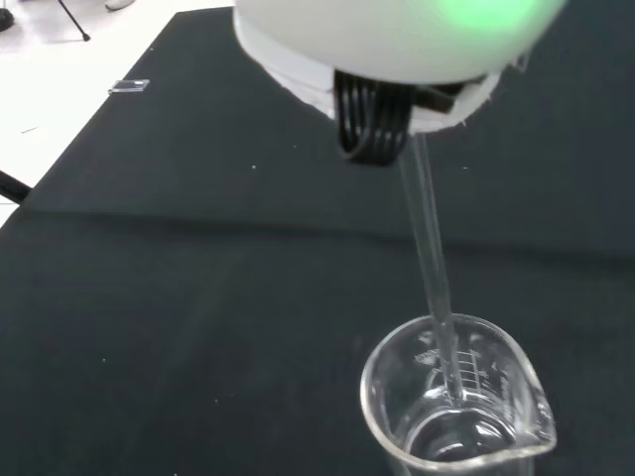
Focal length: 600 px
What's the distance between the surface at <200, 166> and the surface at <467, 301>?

Estimated: 272 millimetres.

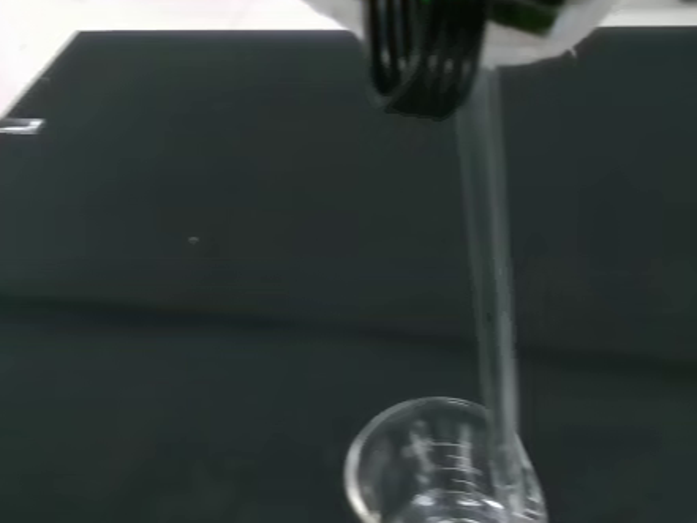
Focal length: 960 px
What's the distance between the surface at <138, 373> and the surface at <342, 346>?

Estimated: 118 millimetres.

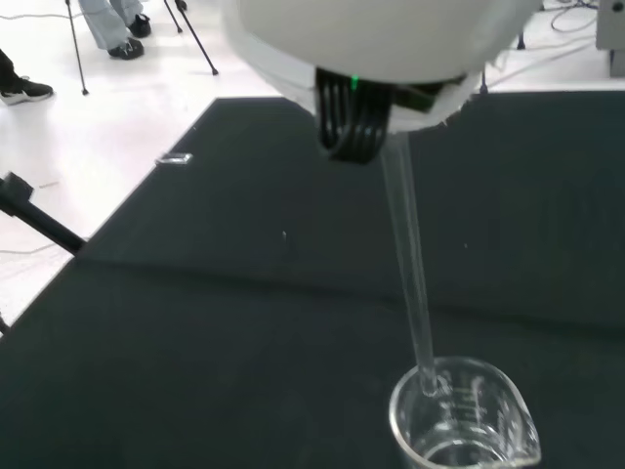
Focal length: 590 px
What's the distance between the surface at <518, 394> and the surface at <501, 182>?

Estimated: 321 millimetres.

